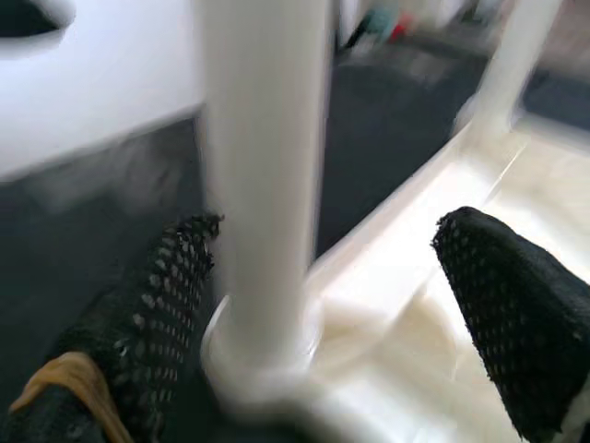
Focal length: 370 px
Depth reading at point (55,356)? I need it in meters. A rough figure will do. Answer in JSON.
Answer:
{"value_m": 0.06}
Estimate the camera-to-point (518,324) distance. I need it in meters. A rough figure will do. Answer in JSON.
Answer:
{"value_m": 0.07}
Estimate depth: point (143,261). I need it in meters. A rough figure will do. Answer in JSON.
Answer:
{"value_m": 0.07}
